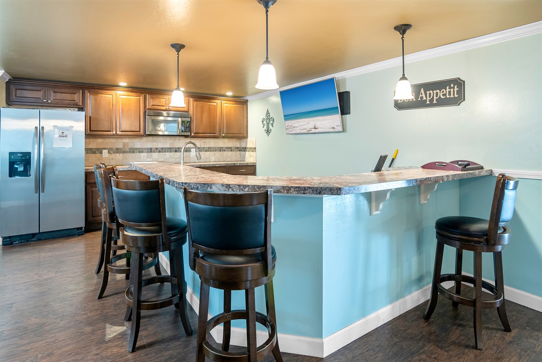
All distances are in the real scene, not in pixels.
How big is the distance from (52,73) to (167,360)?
403cm

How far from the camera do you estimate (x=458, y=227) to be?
2090mm

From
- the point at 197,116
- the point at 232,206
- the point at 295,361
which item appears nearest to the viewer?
the point at 232,206

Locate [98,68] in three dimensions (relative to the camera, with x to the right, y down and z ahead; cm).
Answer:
(-207, -135, 390)

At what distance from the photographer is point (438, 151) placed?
3.14m

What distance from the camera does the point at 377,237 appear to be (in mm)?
2152

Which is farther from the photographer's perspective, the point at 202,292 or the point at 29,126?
the point at 29,126

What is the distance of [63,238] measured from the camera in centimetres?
440

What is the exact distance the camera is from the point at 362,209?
204 cm

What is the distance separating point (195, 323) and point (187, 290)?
42cm

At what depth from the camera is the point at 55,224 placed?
4.38 meters

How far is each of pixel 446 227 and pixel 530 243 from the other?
986 mm

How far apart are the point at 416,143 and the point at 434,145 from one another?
190 millimetres

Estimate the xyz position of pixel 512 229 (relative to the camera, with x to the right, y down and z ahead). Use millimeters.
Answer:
(1968, 396, 2646)

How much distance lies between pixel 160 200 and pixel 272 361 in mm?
1095

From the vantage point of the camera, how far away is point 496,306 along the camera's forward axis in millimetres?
2039

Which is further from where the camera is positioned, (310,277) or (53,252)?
(53,252)

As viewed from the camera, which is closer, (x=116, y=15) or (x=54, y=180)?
(x=116, y=15)

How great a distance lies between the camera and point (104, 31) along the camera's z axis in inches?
105

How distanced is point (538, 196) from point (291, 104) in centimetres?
321

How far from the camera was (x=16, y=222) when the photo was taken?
4.14 metres

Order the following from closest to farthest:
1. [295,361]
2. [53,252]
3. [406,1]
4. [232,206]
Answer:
1. [232,206]
2. [295,361]
3. [406,1]
4. [53,252]

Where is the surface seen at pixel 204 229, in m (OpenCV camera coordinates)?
(-0.28, 0.21, 1.39)
